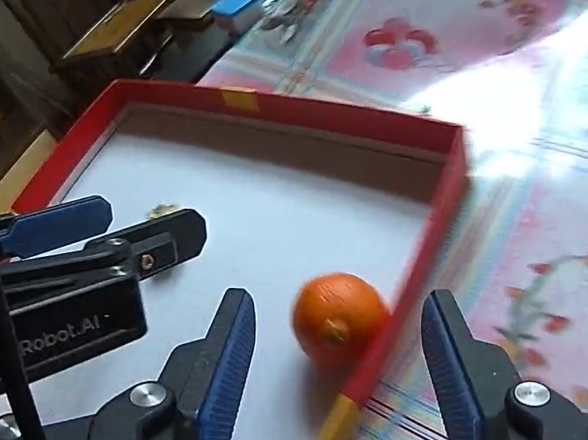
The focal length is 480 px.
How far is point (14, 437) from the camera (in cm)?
6.0
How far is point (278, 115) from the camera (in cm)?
26.7
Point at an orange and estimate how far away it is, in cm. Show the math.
Location: (337, 313)
Endpoints: (307, 355), (361, 280)
Size in pixels = √((361 − 307)² + (355 − 280)²) = 92 px
True size ≈ 3.4 cm
Distance from the camera = focal length × true size / size in pixels = 480 × 3.4 / 92 = 17.7 cm
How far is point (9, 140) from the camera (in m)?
1.563
